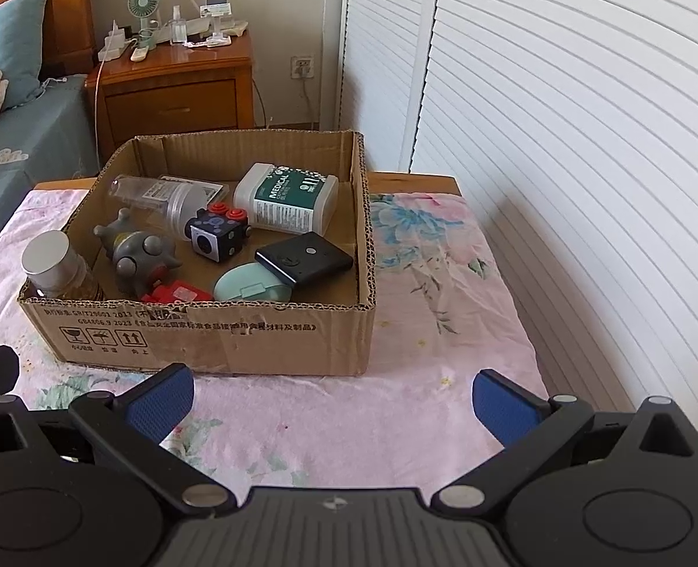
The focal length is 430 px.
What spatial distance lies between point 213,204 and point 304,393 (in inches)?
7.50

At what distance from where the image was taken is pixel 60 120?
0.84 meters

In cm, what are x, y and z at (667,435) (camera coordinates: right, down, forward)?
(6.7, 3.2, 7.0)

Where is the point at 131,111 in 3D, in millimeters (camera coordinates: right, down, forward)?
(-601, -474, 1033)

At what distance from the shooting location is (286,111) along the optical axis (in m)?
1.57

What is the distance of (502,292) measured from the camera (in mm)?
385

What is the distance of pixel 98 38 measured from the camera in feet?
3.61

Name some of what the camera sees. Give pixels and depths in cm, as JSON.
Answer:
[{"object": "black flat case", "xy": [304, 257], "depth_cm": 34.0}, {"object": "grey toy", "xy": [140, 252], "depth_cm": 31.6}, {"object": "silver-lidded jar", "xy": [52, 262], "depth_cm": 23.5}, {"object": "white medical bottle", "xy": [288, 198], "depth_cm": 36.8}, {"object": "cardboard box", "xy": [210, 337], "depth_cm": 26.9}, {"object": "mint case", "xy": [251, 284], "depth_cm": 32.1}]

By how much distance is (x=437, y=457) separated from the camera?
0.27m

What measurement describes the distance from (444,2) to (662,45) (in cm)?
45.1

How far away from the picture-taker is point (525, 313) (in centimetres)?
55.9

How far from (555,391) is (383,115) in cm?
83.5

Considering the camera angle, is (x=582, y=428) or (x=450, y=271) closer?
(x=582, y=428)

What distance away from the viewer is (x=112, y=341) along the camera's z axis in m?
0.27

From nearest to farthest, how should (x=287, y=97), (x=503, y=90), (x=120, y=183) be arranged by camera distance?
(x=120, y=183)
(x=503, y=90)
(x=287, y=97)

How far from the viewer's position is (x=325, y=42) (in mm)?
1394

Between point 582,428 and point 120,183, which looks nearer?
point 582,428

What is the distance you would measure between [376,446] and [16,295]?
36.6 cm
